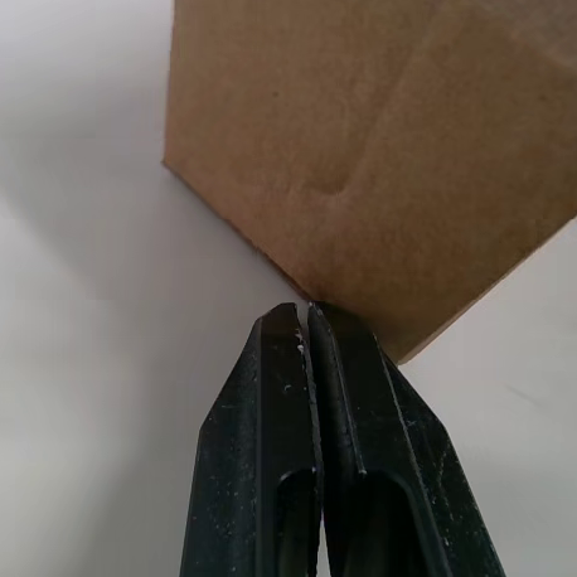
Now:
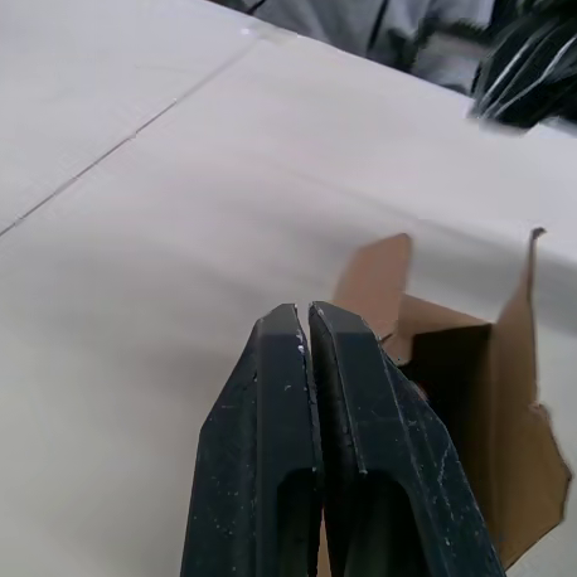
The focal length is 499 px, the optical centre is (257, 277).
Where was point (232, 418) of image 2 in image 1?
on the gripper
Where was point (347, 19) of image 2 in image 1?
out of view
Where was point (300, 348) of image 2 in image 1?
on the gripper
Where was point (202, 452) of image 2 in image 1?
on the gripper
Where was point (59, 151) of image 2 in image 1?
out of view
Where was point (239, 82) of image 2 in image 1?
out of view
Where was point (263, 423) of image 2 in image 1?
on the gripper
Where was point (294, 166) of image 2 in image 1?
out of view
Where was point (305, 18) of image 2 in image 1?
out of view
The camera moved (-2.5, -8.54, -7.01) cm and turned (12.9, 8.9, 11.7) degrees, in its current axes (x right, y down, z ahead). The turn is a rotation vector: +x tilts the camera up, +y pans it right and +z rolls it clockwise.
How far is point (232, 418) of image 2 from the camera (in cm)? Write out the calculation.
In image 1: it moves with the camera, so can't triangulate
Depth by eye ≈ 6.6 cm
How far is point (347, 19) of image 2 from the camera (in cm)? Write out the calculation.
In image 1: out of view, so can't triangulate
Depth by eye ≈ 83.3 cm
